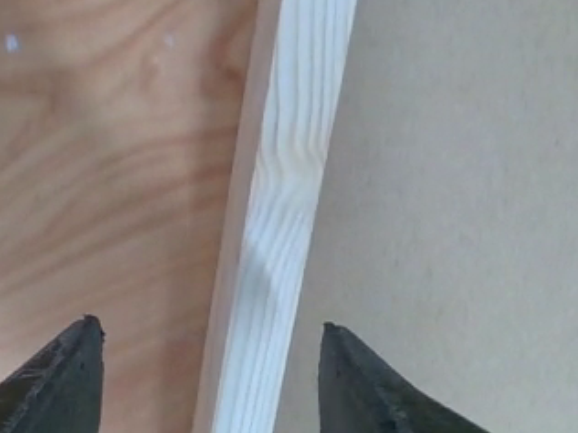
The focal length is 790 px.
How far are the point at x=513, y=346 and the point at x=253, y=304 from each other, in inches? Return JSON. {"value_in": 3}
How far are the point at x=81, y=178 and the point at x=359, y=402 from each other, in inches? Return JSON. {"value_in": 3}
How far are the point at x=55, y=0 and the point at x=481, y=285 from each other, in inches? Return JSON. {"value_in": 5}
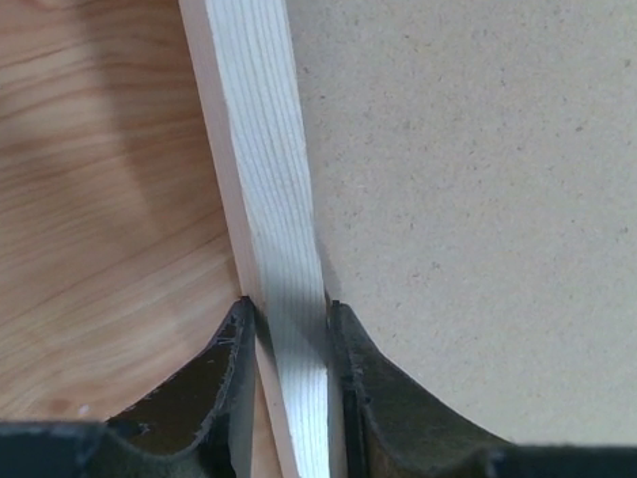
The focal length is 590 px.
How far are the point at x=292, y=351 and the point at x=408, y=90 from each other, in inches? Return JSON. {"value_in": 3}
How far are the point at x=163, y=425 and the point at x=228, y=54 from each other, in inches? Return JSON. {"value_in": 3}
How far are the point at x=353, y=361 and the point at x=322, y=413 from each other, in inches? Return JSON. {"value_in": 2}
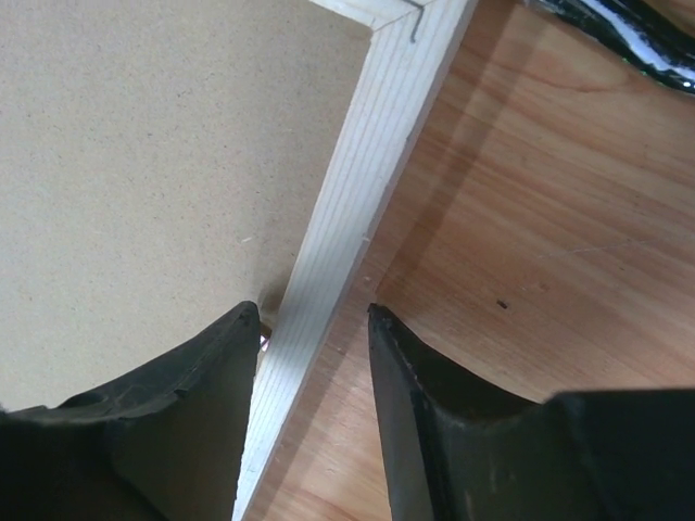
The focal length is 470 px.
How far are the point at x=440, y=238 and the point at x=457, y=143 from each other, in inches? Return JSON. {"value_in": 1}
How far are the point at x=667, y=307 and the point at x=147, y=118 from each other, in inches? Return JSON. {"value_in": 6}
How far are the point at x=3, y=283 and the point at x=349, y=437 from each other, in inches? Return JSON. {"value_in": 7}
